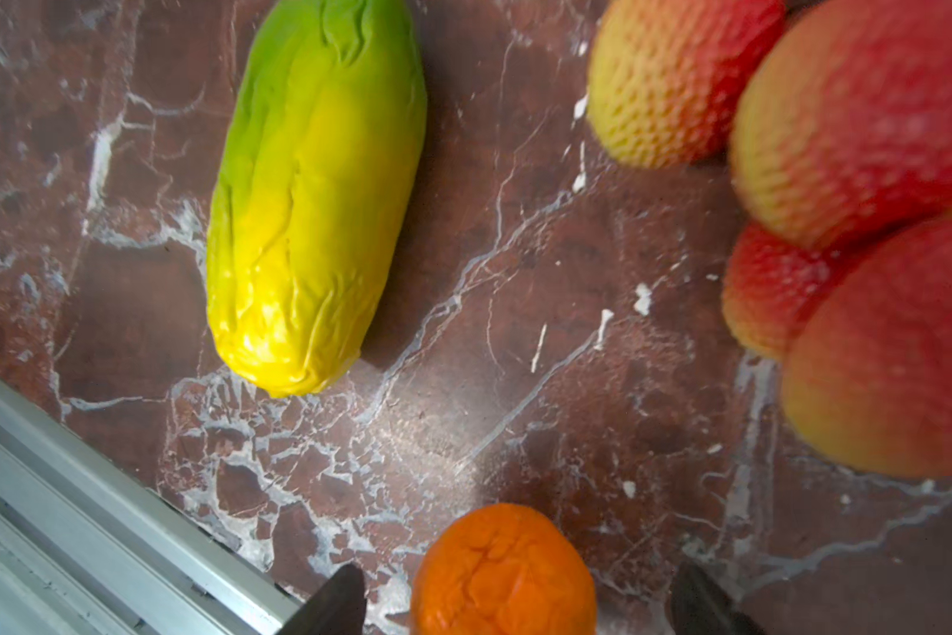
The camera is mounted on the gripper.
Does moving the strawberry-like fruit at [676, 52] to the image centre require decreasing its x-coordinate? yes
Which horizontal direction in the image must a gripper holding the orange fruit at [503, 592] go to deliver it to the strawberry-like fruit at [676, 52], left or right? right
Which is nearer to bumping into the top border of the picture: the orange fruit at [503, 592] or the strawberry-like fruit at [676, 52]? the strawberry-like fruit
